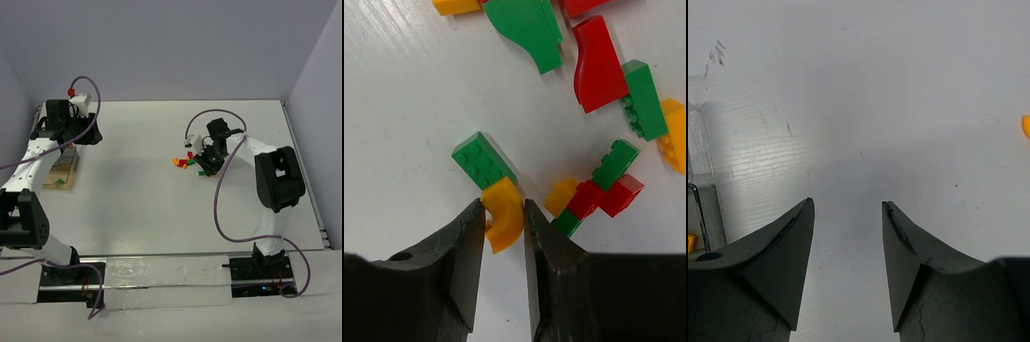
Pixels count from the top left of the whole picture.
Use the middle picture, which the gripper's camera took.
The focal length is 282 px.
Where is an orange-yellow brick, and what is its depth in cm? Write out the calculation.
Position in the image: (680, 136)
Edges: (666, 99), (685, 174)
Size in the image = √((685 - 666)² + (174 - 99)²) = 77 px
True size ≈ 3.5 cm
Distance = focal length × true size / size in the image = 282 × 3.5 / 77 = 12.8 cm
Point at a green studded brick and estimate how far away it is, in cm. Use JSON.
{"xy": [484, 159], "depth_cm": 13.2}
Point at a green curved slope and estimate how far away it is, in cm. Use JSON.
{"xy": [526, 29], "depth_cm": 10.2}
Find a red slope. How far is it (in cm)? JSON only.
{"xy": [597, 63], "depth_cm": 10.8}
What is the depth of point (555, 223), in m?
0.139
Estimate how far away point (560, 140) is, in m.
0.139
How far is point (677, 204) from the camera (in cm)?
15.4
